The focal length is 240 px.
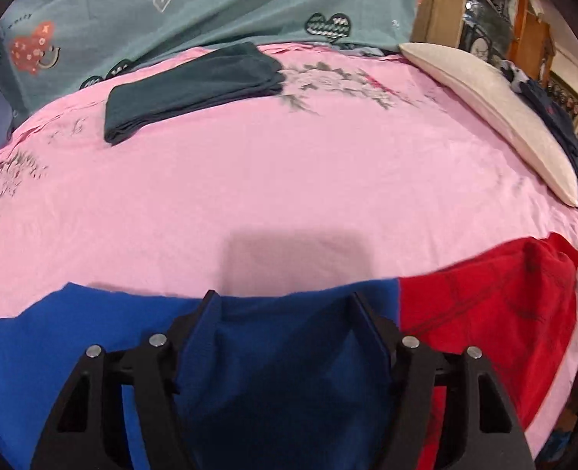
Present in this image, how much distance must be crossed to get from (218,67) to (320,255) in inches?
12.11

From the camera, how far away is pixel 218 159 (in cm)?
19.2

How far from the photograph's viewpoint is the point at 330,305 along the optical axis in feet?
0.38

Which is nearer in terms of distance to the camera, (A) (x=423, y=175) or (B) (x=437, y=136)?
(A) (x=423, y=175)

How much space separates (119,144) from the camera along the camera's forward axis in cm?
20.6

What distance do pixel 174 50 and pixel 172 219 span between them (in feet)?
1.48

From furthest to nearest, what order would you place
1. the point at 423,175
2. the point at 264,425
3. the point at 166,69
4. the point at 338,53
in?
1. the point at 338,53
2. the point at 166,69
3. the point at 423,175
4. the point at 264,425

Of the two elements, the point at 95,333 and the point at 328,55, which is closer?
the point at 95,333

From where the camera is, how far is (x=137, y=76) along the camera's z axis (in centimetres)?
30.2

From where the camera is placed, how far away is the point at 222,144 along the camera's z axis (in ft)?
0.67

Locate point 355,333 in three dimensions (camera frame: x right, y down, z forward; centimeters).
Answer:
(3.2, 4.7, 10.3)

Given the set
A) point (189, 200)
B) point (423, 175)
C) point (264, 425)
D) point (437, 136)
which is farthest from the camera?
point (437, 136)

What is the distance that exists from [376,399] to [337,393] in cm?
2.1

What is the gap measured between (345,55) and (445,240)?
526 millimetres

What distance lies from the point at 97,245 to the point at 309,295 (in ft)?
0.51

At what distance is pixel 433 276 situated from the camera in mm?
127

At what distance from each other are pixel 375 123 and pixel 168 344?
30.0cm

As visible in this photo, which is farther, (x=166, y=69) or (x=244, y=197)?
(x=166, y=69)

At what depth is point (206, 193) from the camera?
0.552 feet

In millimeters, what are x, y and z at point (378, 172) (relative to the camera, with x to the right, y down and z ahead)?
(81, -55, 197)

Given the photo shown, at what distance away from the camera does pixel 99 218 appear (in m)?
0.15

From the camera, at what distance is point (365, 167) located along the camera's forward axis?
199mm

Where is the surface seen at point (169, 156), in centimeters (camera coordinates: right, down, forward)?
(-11.1, -7.4, 19.2)
